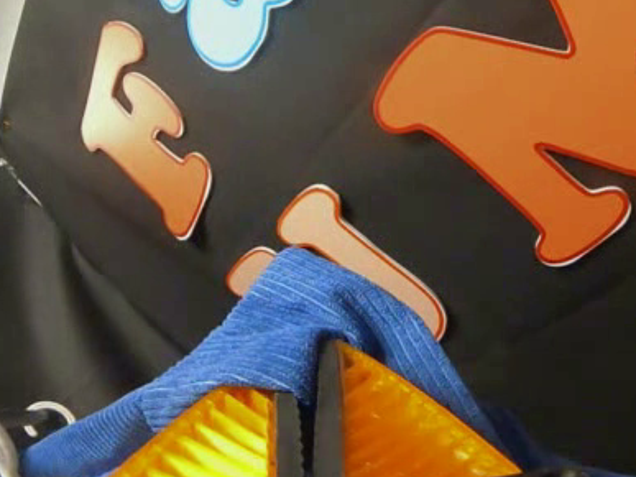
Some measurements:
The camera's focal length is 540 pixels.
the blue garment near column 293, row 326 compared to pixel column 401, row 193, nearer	blue garment near column 293, row 326
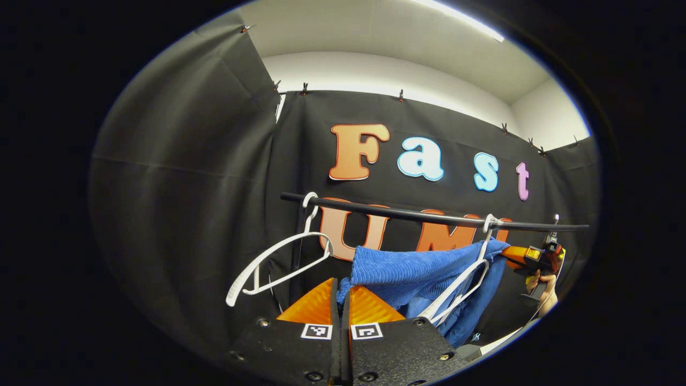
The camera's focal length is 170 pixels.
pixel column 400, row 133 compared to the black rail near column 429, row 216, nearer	black rail near column 429, row 216
